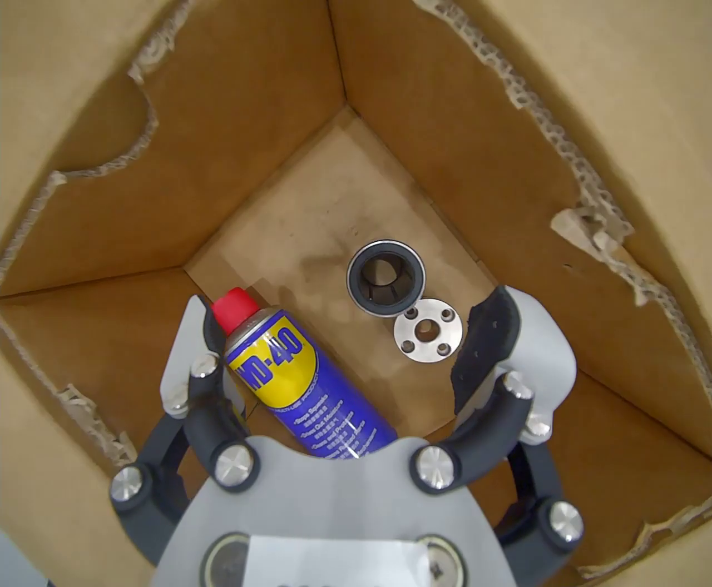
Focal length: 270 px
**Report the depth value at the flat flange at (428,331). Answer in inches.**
approximately 8.9 in

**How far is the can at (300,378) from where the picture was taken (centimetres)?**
approximately 20.2 cm

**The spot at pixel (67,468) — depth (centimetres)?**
approximately 11.8 cm

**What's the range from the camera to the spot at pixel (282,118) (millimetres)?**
approximately 178 mm

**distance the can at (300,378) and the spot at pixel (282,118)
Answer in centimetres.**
approximately 18.6 cm

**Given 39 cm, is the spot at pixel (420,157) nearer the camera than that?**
yes

